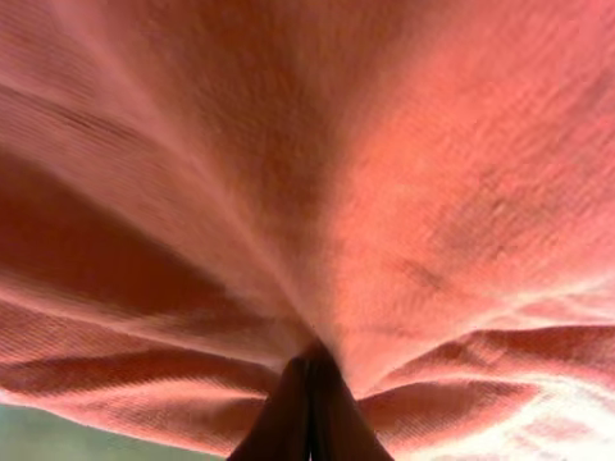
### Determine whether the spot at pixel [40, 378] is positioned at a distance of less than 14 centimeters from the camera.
yes

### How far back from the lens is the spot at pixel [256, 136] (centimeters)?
6.8

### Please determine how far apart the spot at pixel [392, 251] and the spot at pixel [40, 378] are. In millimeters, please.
92

